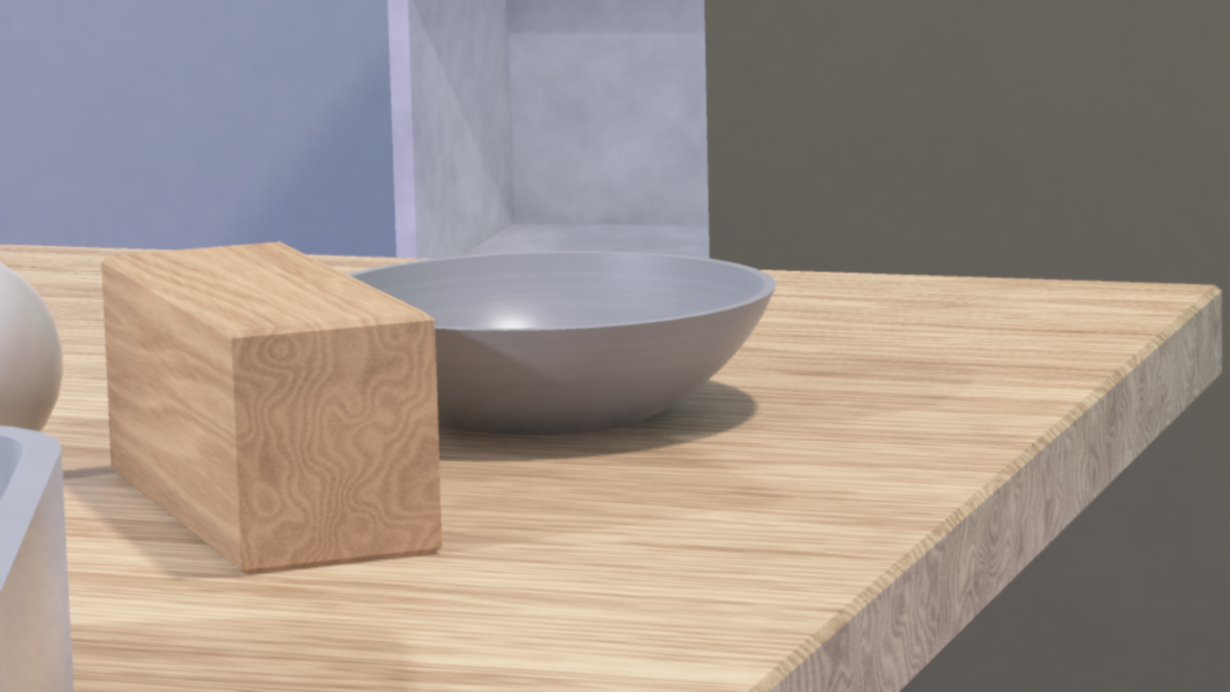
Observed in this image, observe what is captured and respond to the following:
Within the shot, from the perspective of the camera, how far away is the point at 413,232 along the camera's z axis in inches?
101.88

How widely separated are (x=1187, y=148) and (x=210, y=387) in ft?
3.880

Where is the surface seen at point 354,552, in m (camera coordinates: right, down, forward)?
(-0.058, 0.046, 0.863)

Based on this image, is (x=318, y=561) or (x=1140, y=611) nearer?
(x=318, y=561)

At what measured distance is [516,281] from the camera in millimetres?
1074

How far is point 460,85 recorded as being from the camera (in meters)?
2.700

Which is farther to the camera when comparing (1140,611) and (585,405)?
(1140,611)

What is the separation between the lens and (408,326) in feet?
2.818

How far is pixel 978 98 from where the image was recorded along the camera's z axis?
2010 mm

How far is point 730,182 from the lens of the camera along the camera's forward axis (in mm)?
2064

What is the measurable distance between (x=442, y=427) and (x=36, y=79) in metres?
2.511

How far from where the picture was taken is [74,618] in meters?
0.821

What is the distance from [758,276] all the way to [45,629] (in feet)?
1.173

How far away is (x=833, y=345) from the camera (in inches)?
43.76

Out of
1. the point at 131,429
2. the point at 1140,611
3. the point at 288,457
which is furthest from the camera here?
the point at 1140,611

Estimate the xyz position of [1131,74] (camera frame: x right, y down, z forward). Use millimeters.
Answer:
(266, -140, 1980)

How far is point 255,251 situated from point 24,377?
0.065 metres

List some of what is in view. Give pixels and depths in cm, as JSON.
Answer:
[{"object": "block", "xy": [274, 405], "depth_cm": 85.0}]
